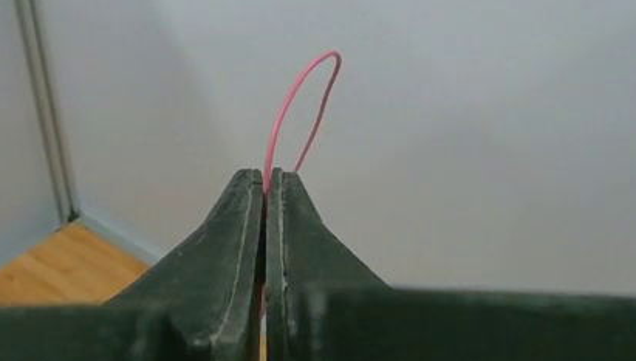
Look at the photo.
Estimate the camera's range to pixel x=274, y=3. Tell me briefly.
About 0.732 meters.
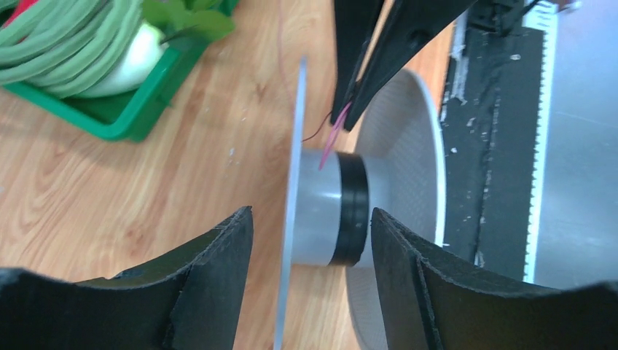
Estimate the camera's range to pixel x=113, y=249. Tell me briefly.
About 0.298 meters.
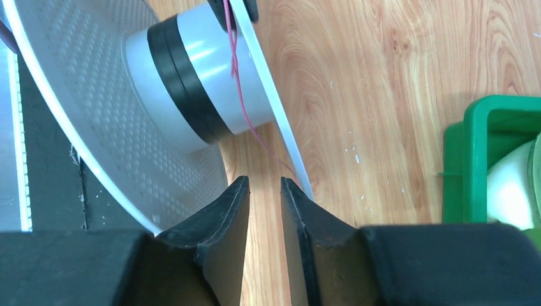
Estimate the camera's range to pixel x=23, y=136. Tell me briefly.
About 0.280 meters.
